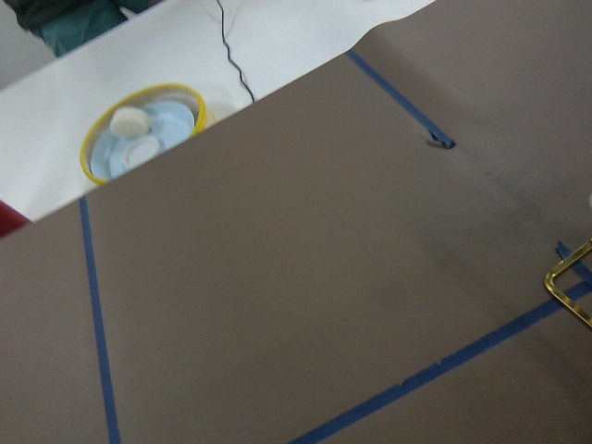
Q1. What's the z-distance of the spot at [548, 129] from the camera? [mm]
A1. 406 mm.

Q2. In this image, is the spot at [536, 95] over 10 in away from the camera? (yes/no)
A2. Yes.

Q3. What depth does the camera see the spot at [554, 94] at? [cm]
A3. 42.5 cm.

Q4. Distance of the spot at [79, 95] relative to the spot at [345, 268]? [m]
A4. 0.863 m.

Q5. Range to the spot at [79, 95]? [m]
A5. 0.979 m.

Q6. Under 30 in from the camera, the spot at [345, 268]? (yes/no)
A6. Yes.

